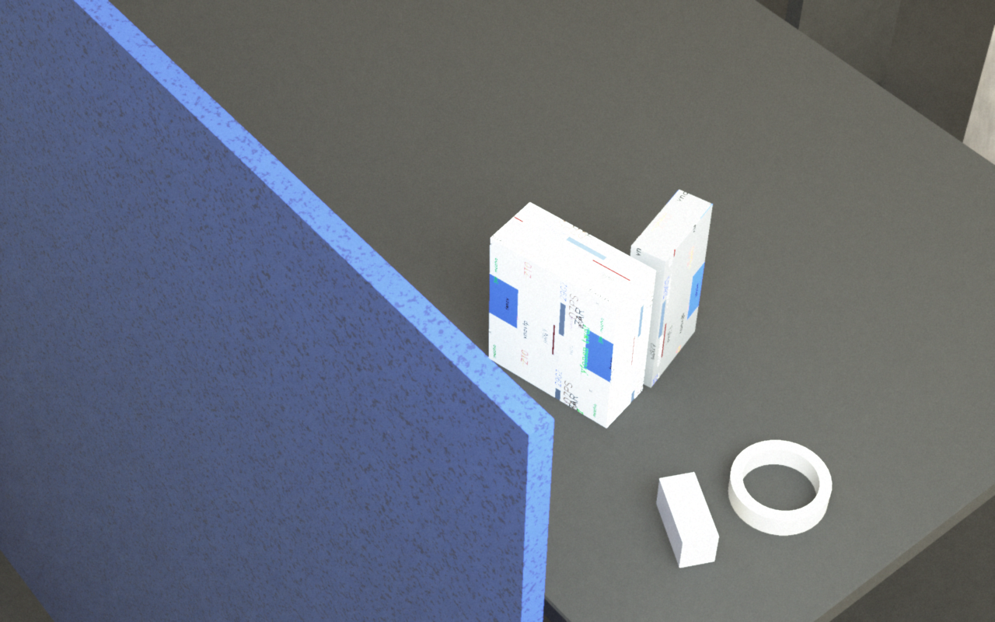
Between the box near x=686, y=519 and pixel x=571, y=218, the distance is 46 centimetres.
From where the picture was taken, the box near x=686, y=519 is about 169 centimetres away.
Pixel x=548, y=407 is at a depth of 183 centimetres.
